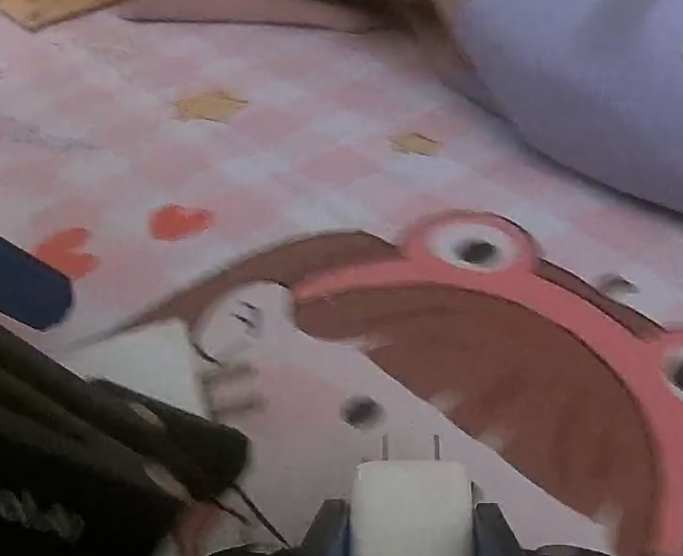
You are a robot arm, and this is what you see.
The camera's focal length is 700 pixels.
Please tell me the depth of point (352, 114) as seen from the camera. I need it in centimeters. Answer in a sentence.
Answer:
From the viewpoint of this photo, point (352, 114) is 32.8 cm away.
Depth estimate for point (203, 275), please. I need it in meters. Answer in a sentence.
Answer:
Point (203, 275) lies at roughly 0.242 m from the camera.
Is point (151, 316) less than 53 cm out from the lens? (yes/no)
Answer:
Yes.
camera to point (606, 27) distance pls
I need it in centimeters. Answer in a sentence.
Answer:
Point (606, 27) is at a depth of 25.9 cm.
